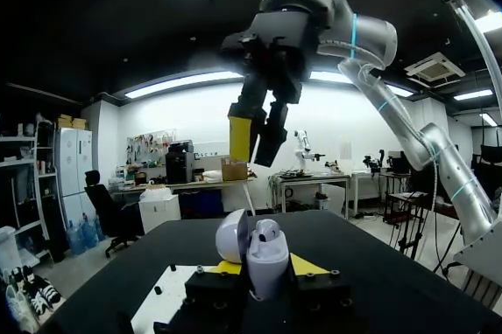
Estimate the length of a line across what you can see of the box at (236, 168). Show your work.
True size ~ 32.9 cm
Endpoints: (221, 169), (246, 168)
Size in the image = sqrt((246 - 221)**2 + (169 - 168)**2) = 25 px
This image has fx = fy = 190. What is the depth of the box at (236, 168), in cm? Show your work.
Distance from the camera = focal length * true size / size in the image = 190 * 32.9 / 25 = 250.0 cm
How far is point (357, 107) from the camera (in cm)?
313.8
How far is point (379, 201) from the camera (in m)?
3.255
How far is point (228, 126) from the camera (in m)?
2.998
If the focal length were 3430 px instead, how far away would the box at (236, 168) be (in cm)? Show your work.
Distance from the camera = focal length * true size / size in the image = 3430 * 32.9 / 25 = 4513.9 cm
